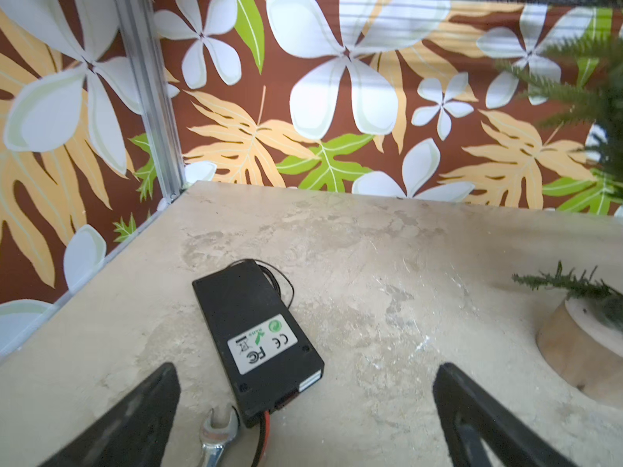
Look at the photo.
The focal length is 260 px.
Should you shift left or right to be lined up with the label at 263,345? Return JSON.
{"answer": "left"}

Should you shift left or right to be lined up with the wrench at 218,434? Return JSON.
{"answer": "left"}

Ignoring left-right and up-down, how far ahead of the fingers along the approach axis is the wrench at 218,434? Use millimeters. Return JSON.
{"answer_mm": 38}

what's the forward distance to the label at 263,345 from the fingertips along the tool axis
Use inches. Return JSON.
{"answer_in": 3.5}

